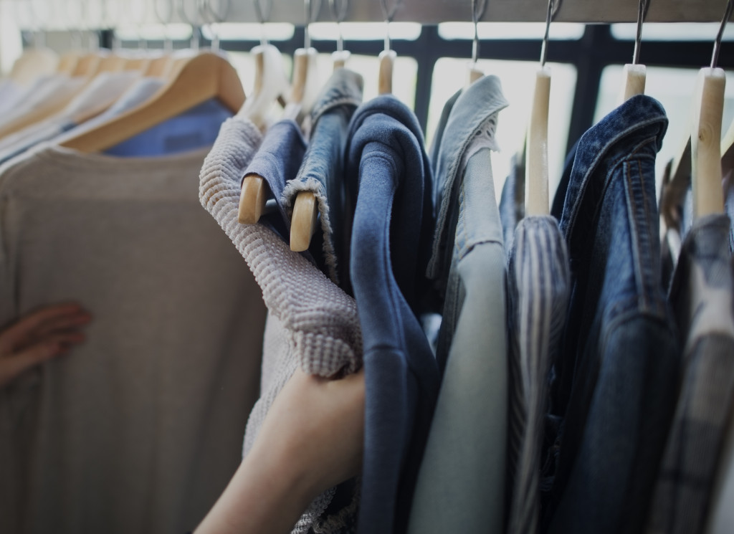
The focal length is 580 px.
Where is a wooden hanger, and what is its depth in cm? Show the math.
Pixel: (303, 197)
Endpoints: (303, 49), (303, 250)
Size in the image = 250 - 49 = 201 px
True size ~ 19.0 cm
Depth = focal length * true size / size in the image = 580 * 19.0 / 201 = 54.8 cm
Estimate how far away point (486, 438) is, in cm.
50.5
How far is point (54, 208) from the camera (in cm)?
82.6
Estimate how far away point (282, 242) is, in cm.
57.8
